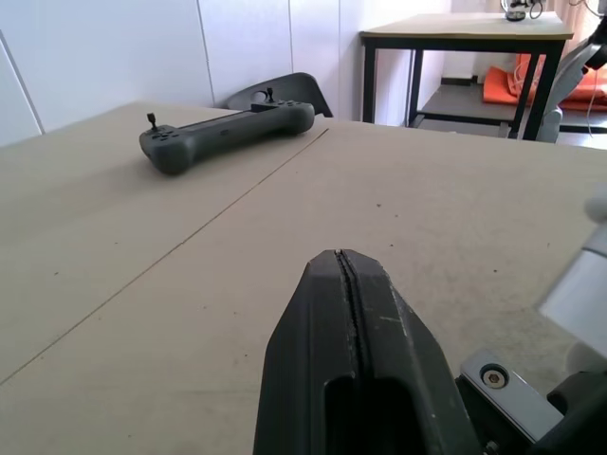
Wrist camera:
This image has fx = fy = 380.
Q1. Which is nearer in depth, the point at (x=96, y=312) or the point at (x=399, y=220)?
A1. point at (x=96, y=312)

Q2. Measure the straight-line distance from the point at (x=225, y=61) to the point at (x=516, y=259). (Unit: centimetres) Number only.
A2. 73.9

Q3. Tell me the depth offset from the point at (x=439, y=225) to the point at (x=247, y=149). (Unit: centimetres) Number only.
A3. 14.8

Q4. Can you tell me which is farther away, the point at (x=516, y=259) or the point at (x=496, y=421)?
A4. point at (x=516, y=259)

Q5. Estimate how far from the lens the point at (x=225, y=61) is. (Unit: centimetres) Number only.
A5. 79.5

Q6. How far does the point at (x=96, y=312) sit from the point at (x=247, y=149)? (Unit: centimetres) Number only.
A6. 26.1

